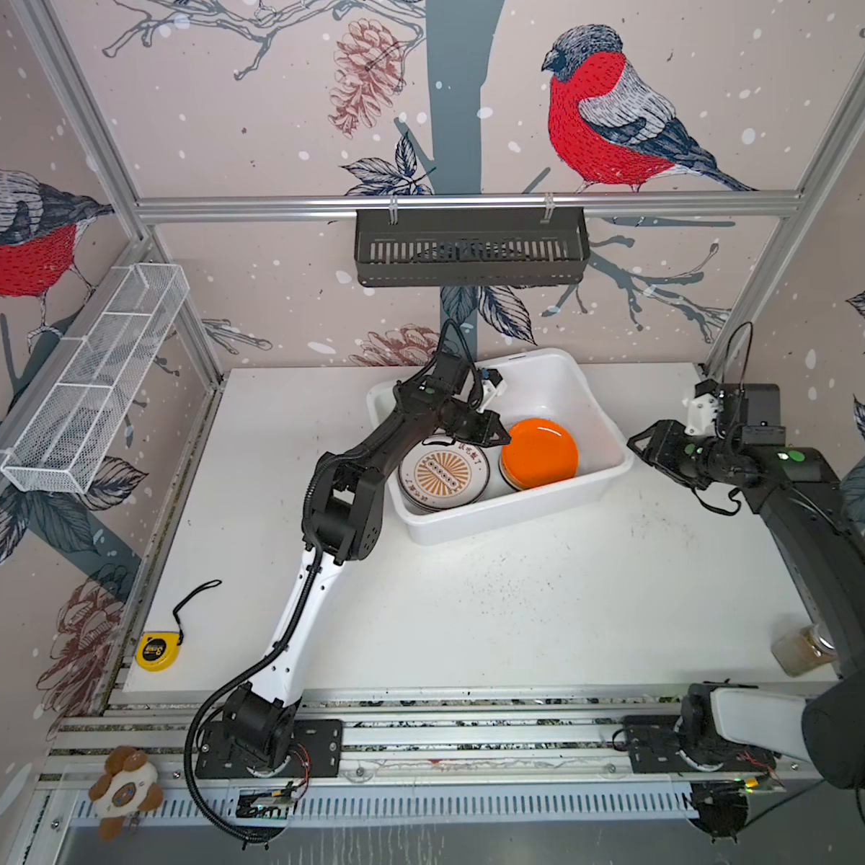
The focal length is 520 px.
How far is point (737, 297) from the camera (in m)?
1.118
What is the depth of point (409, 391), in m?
0.846
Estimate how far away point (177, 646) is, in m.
0.836
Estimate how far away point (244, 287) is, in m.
1.091
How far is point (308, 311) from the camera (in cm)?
115.3
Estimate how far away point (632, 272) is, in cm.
108.0
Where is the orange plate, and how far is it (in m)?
(538, 450), 1.026 m
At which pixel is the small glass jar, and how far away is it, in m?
(808, 647), 0.758 m
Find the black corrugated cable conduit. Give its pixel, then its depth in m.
(255, 670), 0.660 m
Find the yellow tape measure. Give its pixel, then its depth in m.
(155, 651), 0.821 m
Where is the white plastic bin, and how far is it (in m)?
(554, 383), 1.119 m
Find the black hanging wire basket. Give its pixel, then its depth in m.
(407, 250), 0.955 m
